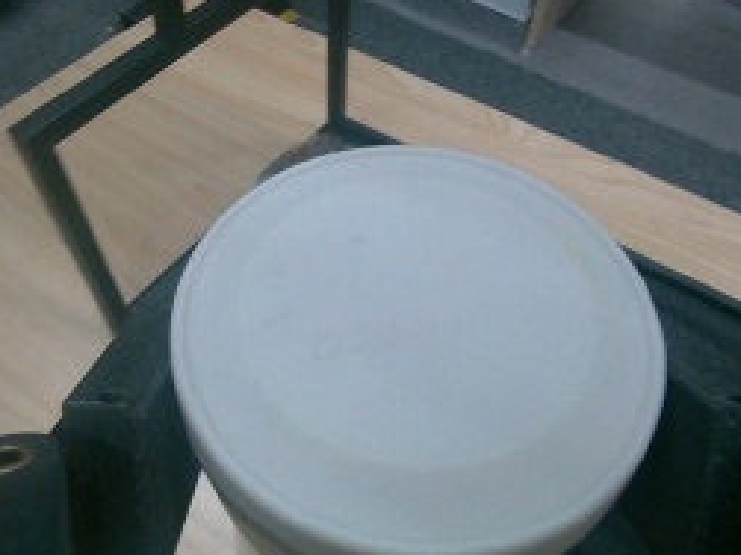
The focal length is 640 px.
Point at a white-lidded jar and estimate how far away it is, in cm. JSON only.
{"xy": [420, 370], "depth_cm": 7.6}
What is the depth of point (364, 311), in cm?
8.0
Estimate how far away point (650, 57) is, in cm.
174.2
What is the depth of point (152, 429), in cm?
7.4
